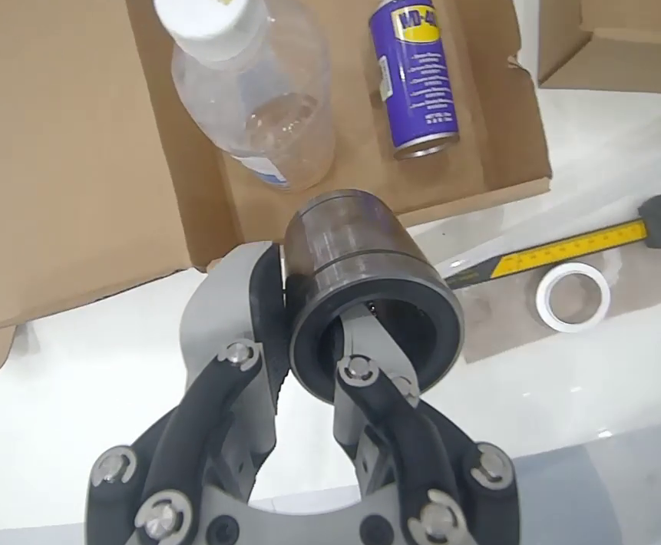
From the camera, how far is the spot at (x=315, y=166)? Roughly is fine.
around 9 inches
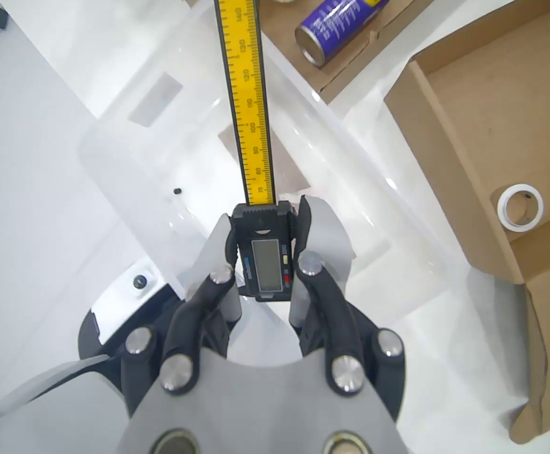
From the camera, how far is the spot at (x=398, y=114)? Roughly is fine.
around 9 inches
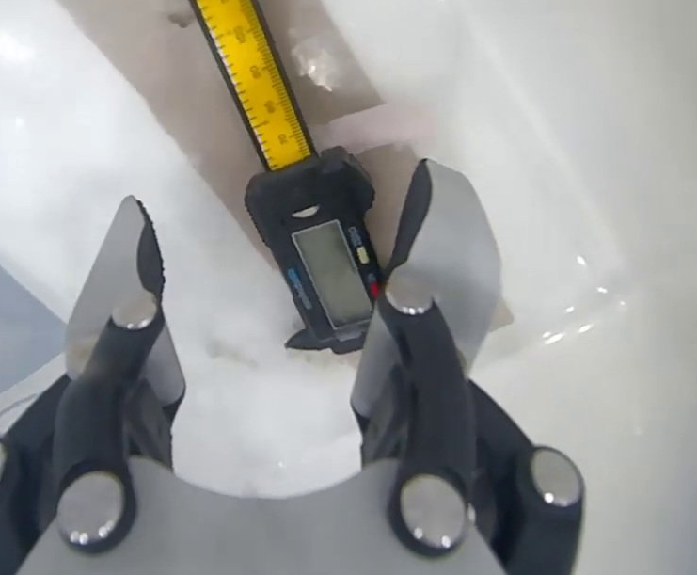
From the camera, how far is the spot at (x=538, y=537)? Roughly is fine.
around 3 inches
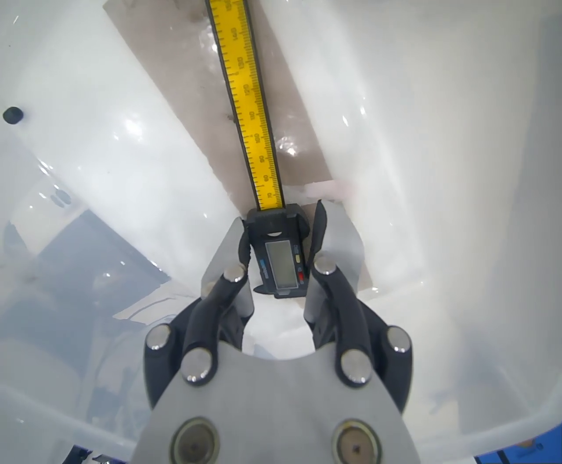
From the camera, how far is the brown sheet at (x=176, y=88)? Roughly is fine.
around 4 inches
